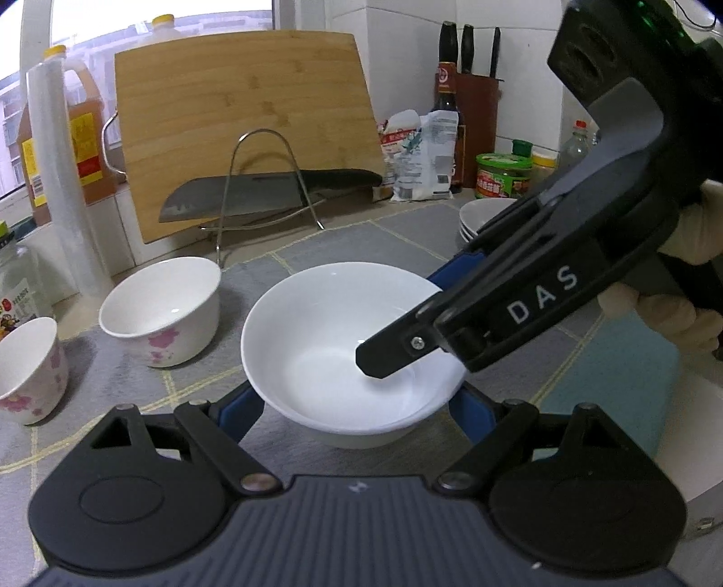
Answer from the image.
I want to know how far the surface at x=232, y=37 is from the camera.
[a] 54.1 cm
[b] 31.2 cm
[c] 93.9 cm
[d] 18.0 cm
[b]
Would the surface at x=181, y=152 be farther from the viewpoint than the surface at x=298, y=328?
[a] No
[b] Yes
[b]
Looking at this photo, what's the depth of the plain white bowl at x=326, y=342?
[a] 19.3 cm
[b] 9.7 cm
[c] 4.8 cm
[a]
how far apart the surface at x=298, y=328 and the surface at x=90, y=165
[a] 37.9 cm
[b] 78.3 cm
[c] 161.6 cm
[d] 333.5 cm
[a]
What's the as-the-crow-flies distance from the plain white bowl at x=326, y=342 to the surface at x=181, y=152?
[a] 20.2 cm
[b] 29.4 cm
[b]
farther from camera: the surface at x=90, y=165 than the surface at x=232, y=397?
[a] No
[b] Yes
[b]
